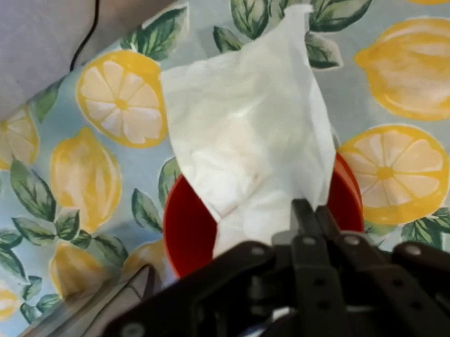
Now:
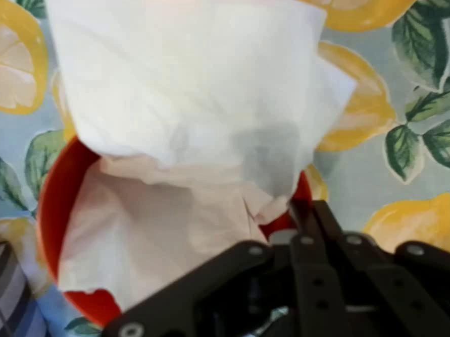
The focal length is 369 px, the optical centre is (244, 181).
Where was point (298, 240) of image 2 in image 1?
on the gripper
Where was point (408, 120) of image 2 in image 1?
out of view
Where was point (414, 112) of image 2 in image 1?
out of view
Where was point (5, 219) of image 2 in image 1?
[146, 244]
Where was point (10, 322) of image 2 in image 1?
hidden
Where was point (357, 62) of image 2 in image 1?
out of view
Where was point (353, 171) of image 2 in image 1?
out of view
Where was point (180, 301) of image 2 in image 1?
on the gripper
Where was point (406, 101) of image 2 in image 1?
out of view
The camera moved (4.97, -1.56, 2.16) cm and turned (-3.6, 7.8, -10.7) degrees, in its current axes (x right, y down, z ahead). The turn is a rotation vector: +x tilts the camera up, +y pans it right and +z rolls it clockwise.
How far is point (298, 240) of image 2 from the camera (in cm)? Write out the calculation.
In image 1: it moves with the camera, so can't triangulate
Depth by eye ≈ 12.8 cm
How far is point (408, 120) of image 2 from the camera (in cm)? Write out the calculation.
In image 1: out of view, so can't triangulate
Depth by eye ≈ 21.8 cm
